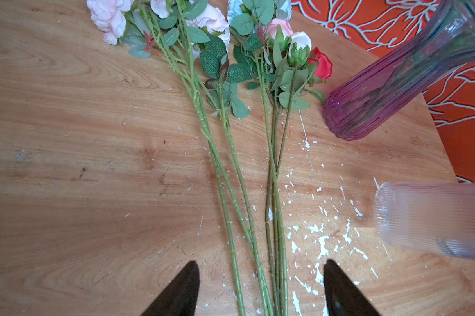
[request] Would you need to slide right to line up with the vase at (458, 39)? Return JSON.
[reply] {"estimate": true}
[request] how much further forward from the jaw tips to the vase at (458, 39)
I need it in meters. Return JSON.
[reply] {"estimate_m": 0.185}
